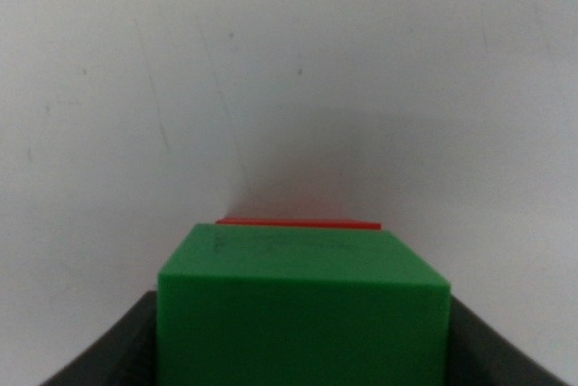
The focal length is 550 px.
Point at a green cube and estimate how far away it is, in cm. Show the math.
Location: (303, 310)
Opposite edges: (157, 318), (447, 318)
Size in pixels = 447 - 157 = 290 px
Real size ≈ 5.3 cm
Depth = focal length · real size / size in pixels = 550 · 5.3 / 290 = 10.1 cm
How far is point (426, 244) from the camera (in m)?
0.206
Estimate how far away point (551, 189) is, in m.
0.209
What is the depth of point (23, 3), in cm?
20.1
